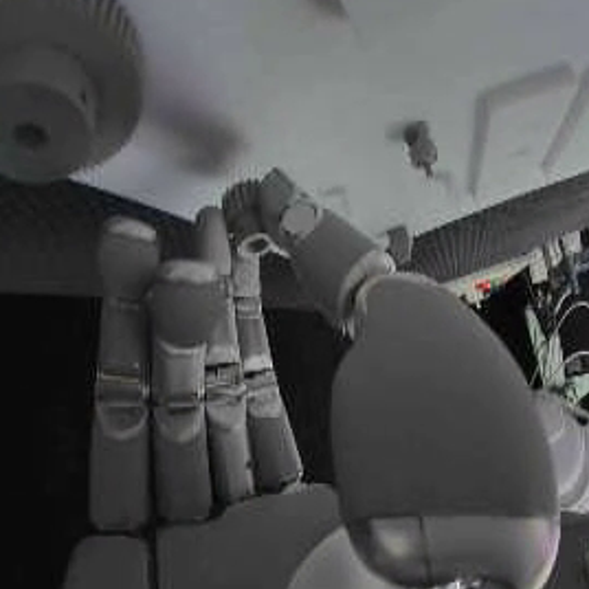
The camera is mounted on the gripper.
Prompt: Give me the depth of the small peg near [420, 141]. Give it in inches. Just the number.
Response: 4.9

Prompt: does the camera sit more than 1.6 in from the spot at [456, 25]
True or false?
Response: True

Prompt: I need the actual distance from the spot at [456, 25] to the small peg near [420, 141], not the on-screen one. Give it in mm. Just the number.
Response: 52

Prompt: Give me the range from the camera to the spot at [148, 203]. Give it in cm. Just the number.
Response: 13.8

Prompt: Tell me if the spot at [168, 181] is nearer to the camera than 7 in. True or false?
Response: True

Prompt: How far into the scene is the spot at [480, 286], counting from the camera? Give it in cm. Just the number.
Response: 132.9

